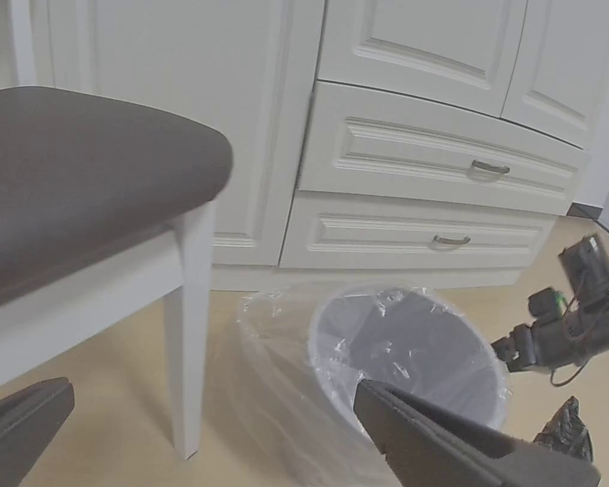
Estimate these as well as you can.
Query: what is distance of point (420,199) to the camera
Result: 0.619 metres
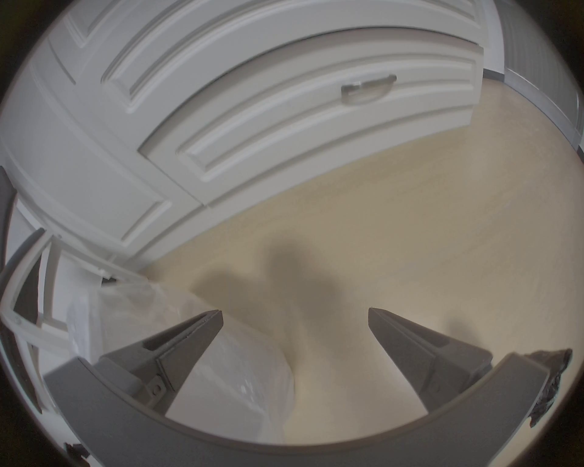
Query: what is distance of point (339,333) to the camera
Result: 0.201 metres
